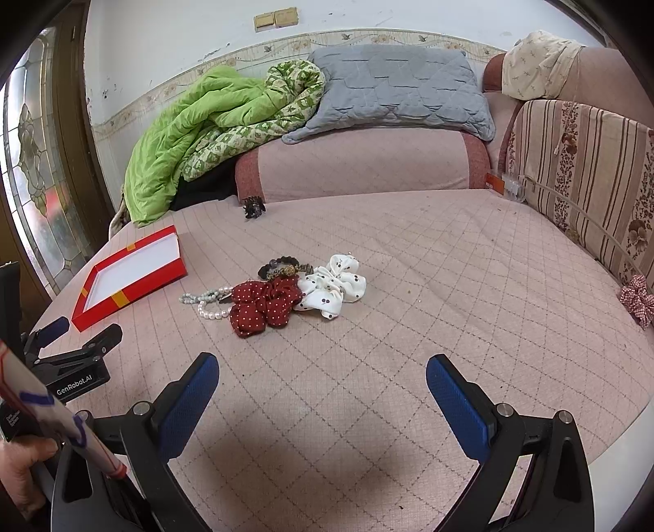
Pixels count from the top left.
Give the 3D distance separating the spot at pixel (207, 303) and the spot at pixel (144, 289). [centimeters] Just about 14.4cm.
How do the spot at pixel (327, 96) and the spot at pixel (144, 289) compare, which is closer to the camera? The spot at pixel (144, 289) is closer.
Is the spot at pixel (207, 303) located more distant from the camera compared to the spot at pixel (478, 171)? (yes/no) no
